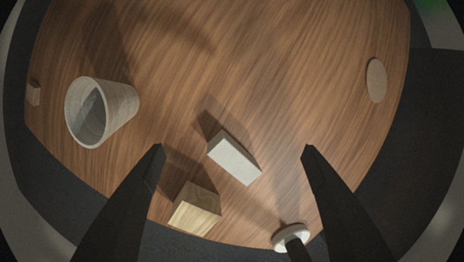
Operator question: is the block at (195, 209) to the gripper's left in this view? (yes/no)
yes

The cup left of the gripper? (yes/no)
yes

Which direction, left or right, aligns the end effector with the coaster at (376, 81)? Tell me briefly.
Confirmed: right.

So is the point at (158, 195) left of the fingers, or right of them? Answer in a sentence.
I'm going with left.

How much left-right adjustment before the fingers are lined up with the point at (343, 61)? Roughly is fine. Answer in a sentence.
That's 17 centimeters right.

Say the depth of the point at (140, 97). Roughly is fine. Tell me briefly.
17 centimeters.

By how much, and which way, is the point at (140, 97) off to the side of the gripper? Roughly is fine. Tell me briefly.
12 centimeters left to line up with the point at (140, 97).

